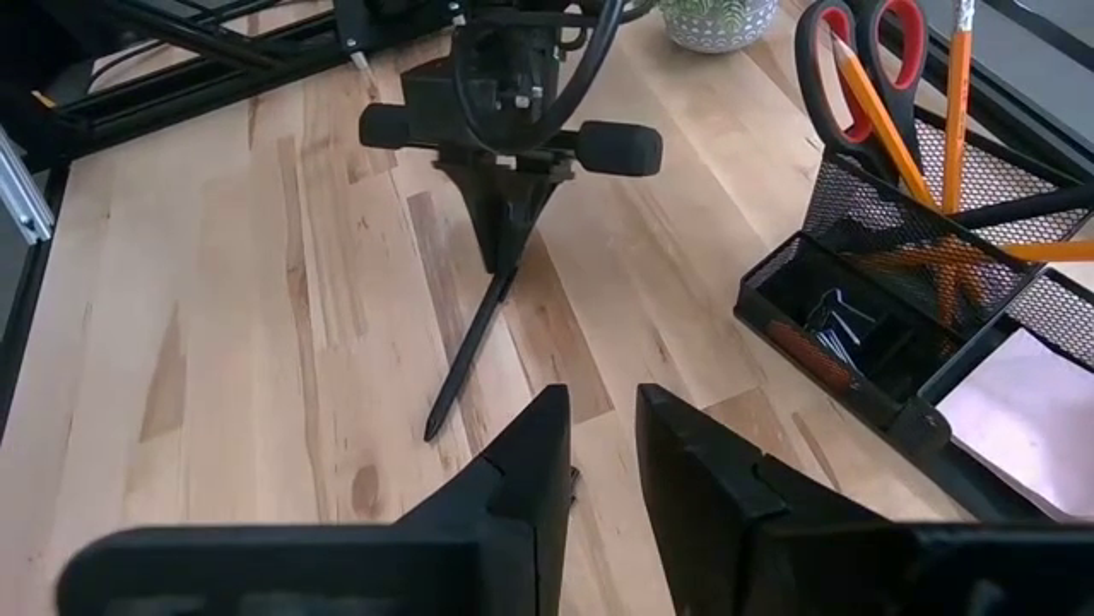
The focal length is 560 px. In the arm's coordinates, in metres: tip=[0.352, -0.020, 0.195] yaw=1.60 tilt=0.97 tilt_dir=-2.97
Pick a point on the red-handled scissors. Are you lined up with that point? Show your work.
Red-handled scissors: at (838, 137)
Spot straight below the gripper: (664, 573)
Gap right in the picture ≈ 0.104 m
Gap up in the picture ≈ 0.168 m
Picture right, in the arm's axes = (cos(yaw), sin(yaw)) = (cos(1.60), sin(1.60)) = (-0.029, 1.000)
Picture up, in the arm's axes = (-sin(yaw), cos(yaw)) = (-1.000, -0.029)
Move = gap right * picture right + gap up * picture up = 0.104 * (-0.029, 1.000) + 0.168 * (-1.000, -0.029) = (-0.171, 0.099) m
New position = tip + move = (0.352, -0.020) + (-0.171, 0.099) = (0.181, 0.079) m
Distance to move = sqrt((-0.171)^2 + 0.099^2) = 0.198 m
Lined up (within 0.02 m)? 0.198 >= 0.02, so no
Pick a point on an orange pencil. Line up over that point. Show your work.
Orange pencil: at (954, 105)
Spot straight below the gripper: (664, 573)
Gap right in the picture ≈ 0.154 m
Gap up in the picture ≈ 0.173 m
Picture right, in the arm's axes = (cos(yaw), sin(yaw)) = (cos(1.60), sin(1.60)) = (-0.029, 1.000)
Picture up, in the arm's axes = (-sin(yaw), cos(yaw)) = (-1.000, -0.029)
Move = gap right * picture right + gap up * picture up = 0.154 * (-0.029, 1.000) + 0.173 * (-1.000, -0.029) = (-0.177, 0.149) m
New position = tip + move = (0.352, -0.020) + (-0.177, 0.149) = (0.175, 0.129) m
Distance to move = sqrt((-0.177)^2 + 0.149^2) = 0.231 m
Lined up to begin with (within 0.02 m)? 0.231 >= 0.02, so no
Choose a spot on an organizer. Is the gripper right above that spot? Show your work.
Organizer: at (929, 341)
Spot straight below the gripper: (664, 573)
Gap right in the picture ≈ 0.144 m
Gap up in the picture ≈ 0.098 m
Picture right, in the arm's axes = (cos(yaw), sin(yaw)) = (cos(1.60), sin(1.60)) = (-0.029, 1.000)
Picture up, in the arm's axes = (-sin(yaw), cos(yaw)) = (-1.000, -0.029)
Move = gap right * picture right + gap up * picture up = 0.144 * (-0.029, 1.000) + 0.098 * (-1.000, -0.029) = (-0.102, 0.141) m
New position = tip + move = (0.352, -0.020) + (-0.102, 0.141) = (0.250, 0.121) m
Distance to move = sqrt((-0.102)^2 + 0.141^2) = 0.174 m
Lined up (within 0.02 m)? 0.174 >= 0.02, so no
